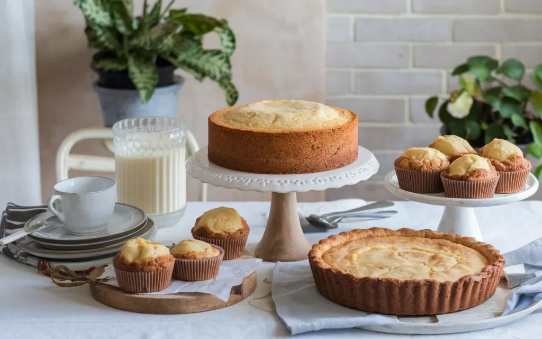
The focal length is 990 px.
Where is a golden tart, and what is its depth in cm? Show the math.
Position in the image: (406, 270)
Opposite edges: (312, 267), (500, 275)
Apparent size = sqrt((500 - 312)^2 + (275 - 267)^2) = 188 px
Actual size ≈ 24.8 cm
Distance from the camera = focal length * actual size / apparent size = 990 * 24.8 / 188 = 130.6 cm
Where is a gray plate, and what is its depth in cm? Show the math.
Position in the image: (80, 253)
Opposite edges: (23, 250), (153, 238)
Apparent size = sqrt((153 - 23)^2 + (250 - 238)^2) = 131 px
Actual size ≈ 18.8 cm
Distance from the camera = focal length * actual size / apparent size = 990 * 18.8 / 131 = 142.1 cm
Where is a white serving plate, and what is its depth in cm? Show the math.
Position in the image: (281, 181)
Opposite edges: (189, 174), (378, 170)
Apparent size = sqrt((378 - 189)^2 + (174 - 170)^2) = 189 px
Actual size ≈ 26.7 cm
Distance from the camera = focal length * actual size / apparent size = 990 * 26.7 / 189 = 139.9 cm
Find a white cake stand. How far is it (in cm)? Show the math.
Position in the image: (281, 198)
Opposite edges: (187, 171), (373, 174)
Apparent size = sqrt((373 - 187)^2 + (174 - 171)^2) = 186 px
Actual size ≈ 27.5 cm
Distance from the camera = focal length * actual size / apparent size = 990 * 27.5 / 186 = 146.4 cm
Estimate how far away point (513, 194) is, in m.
1.465
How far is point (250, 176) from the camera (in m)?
1.402
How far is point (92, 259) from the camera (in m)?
1.428
